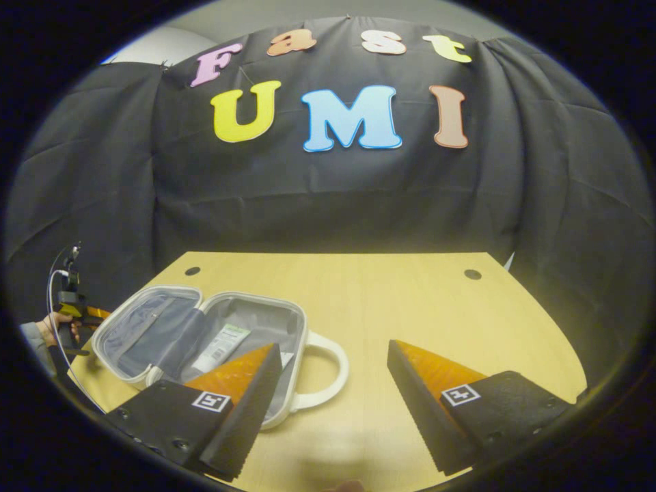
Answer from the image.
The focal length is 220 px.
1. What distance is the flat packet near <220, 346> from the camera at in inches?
12.5 inches
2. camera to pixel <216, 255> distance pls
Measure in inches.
27.4 inches
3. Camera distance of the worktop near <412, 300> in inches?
17.8 inches
